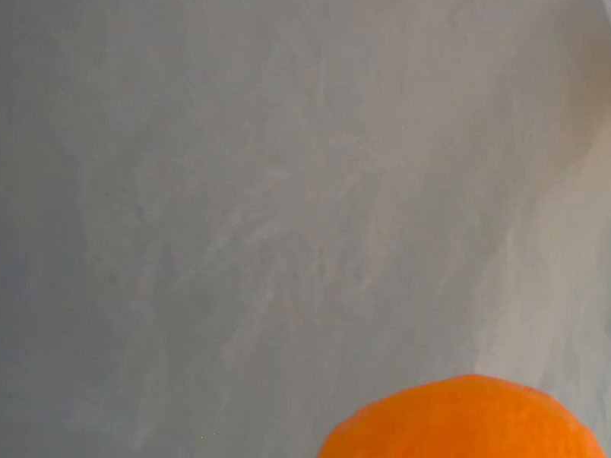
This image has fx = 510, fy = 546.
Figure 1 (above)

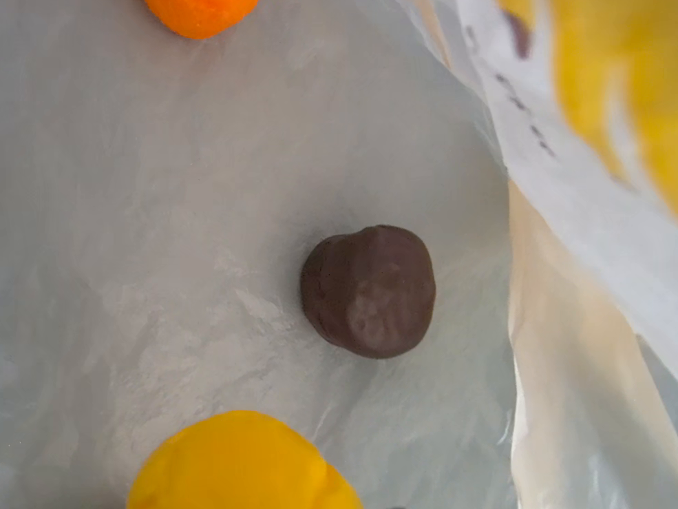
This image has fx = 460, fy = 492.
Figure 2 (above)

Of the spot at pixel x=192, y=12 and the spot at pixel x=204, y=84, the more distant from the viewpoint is the spot at pixel x=204, y=84.
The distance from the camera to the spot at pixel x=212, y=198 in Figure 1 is 7 inches.
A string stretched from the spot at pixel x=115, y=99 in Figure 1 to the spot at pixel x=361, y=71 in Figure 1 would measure 3 inches.
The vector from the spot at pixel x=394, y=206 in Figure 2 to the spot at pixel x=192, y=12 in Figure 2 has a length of 6 inches.
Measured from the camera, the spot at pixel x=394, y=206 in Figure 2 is 11 inches away.
